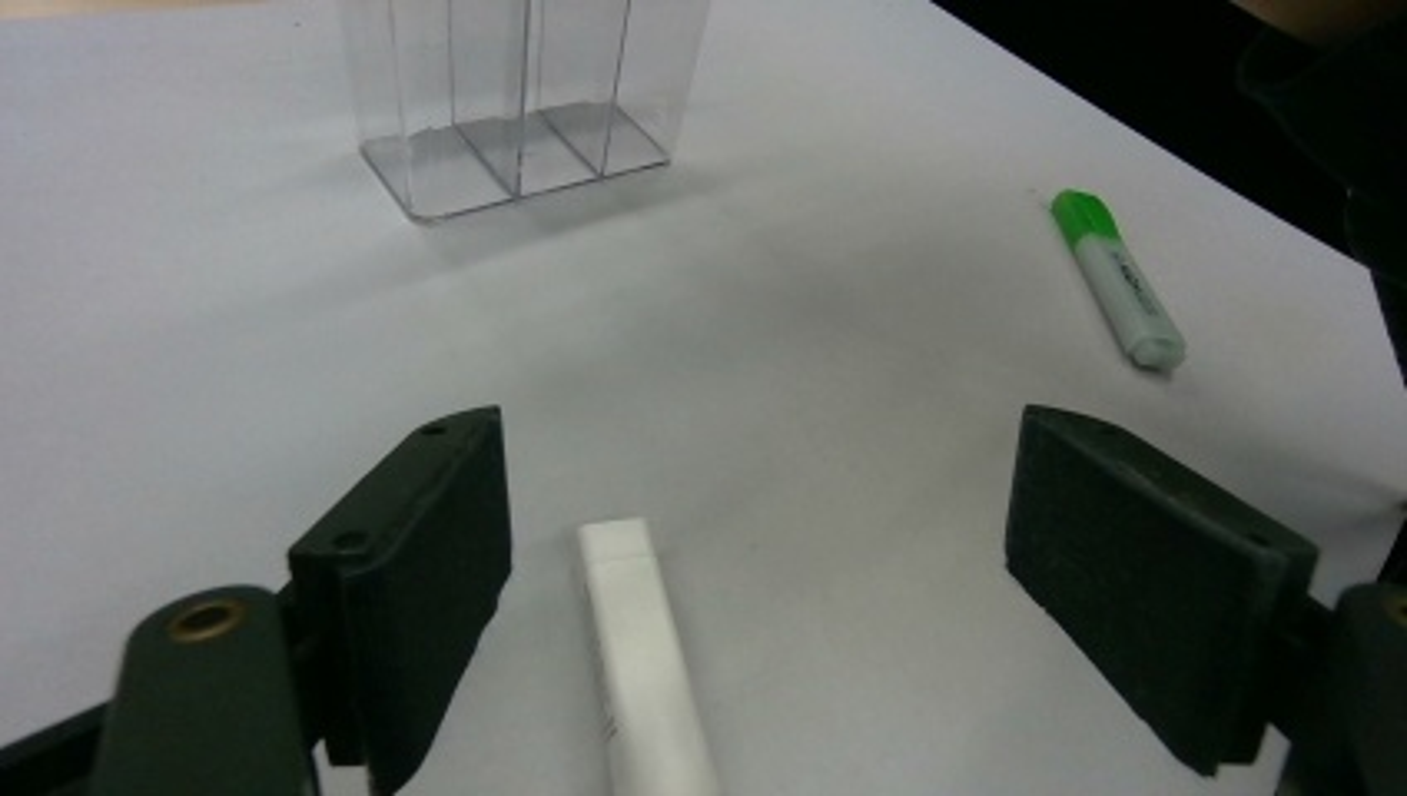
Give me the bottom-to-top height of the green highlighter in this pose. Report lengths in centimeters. 1.7
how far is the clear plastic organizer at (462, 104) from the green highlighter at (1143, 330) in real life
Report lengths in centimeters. 29.6
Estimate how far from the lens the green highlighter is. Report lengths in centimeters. 31.8
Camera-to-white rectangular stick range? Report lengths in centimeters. 16.0
